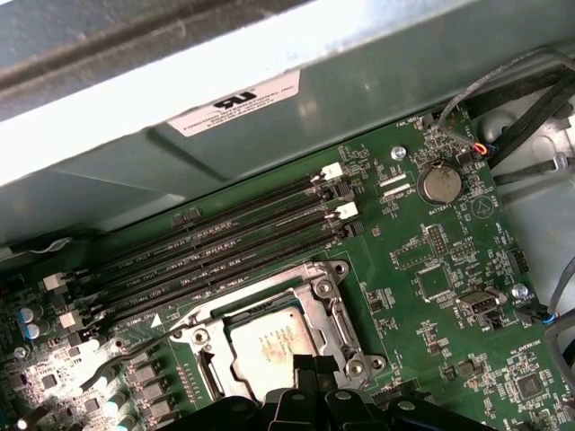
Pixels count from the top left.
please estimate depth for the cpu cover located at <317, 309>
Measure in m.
0.18 m.

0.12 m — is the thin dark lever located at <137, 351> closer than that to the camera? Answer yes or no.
No.

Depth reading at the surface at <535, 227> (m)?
0.21 m.

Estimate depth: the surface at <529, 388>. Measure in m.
0.19 m.

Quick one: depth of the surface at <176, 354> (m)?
0.19 m.

